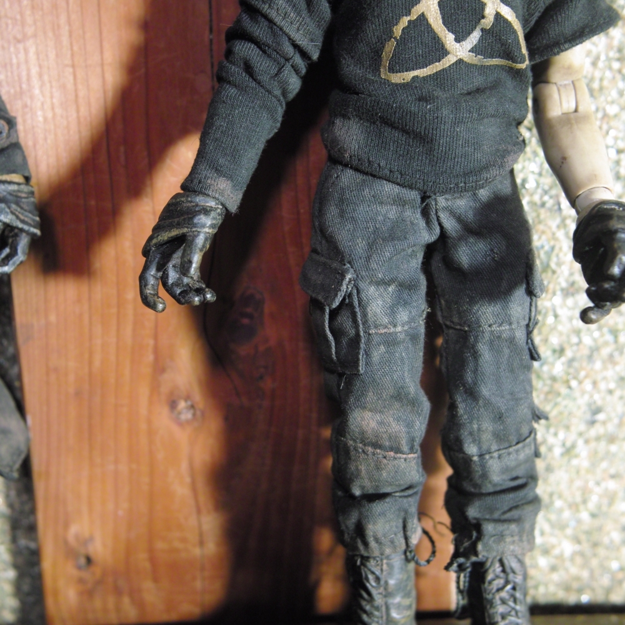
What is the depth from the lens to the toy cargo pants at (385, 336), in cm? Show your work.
Edges: (385, 179), (385, 555)
Real span across the view ≈ 13.4 cm
Span in the image = 555 - 179 = 376 px
Focal length ≈ 670 px
Depth = focal length × real span / span in the image = 670 × 13.4 / 376 = 23.9 cm
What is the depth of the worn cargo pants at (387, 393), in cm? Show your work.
Edges: (379, 178), (377, 557)
Real span across the view ≈ 13.5 cm
Span in the image = √((379 - 377)² + (557 - 178)²) = 379 px
Depth = focal length × real span / span in the image = 670 × 13.5 / 379 = 23.9 cm
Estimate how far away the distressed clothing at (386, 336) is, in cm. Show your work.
Edges: (381, 179), (379, 555)
Real span across the view ≈ 13.4 cm
Span in the image = √((381 - 379)² + (555 - 179)²) = 376 px
Depth = focal length × real span / span in the image = 670 × 13.4 / 376 = 23.9 cm
